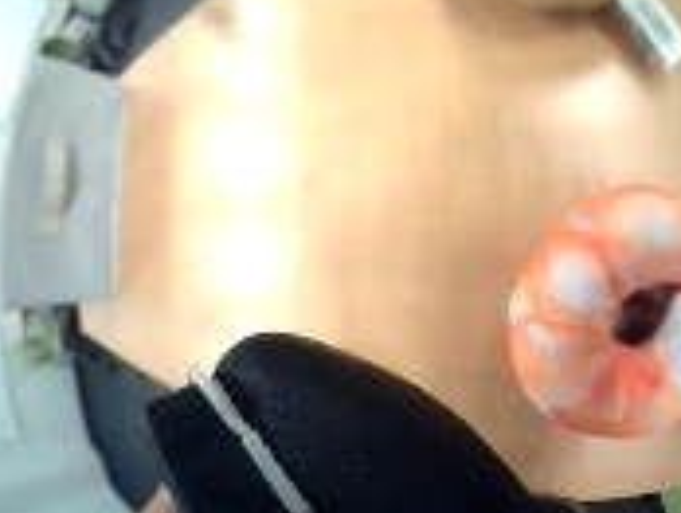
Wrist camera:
farther from camera: pixel [389, 256] than pixel [272, 295]? Answer in JSON.
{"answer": false}
farther from camera: pixel [393, 29] than pixel [248, 197]? Answer in JSON.
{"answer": false}
farther from camera: pixel [64, 72] than pixel [381, 279]? Answer in JSON.
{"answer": true}
Kindly provide the distance between pixel [381, 279] and pixel [322, 72]. Answer in cm. Answer in JSON.
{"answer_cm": 15.0}
Using depth, how far is pixel [248, 197] from pixel [272, 295] in cm? Answer in JSON.
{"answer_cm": 8.0}
Estimate the camera's range to pixel [322, 72]. Answer in cm. Answer in JSON.
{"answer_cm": 19.5}
Please compute the straight-line distance between pixel [389, 256] and pixel [64, 72]. Answer in cm. Answer in JSON.
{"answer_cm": 44.7}
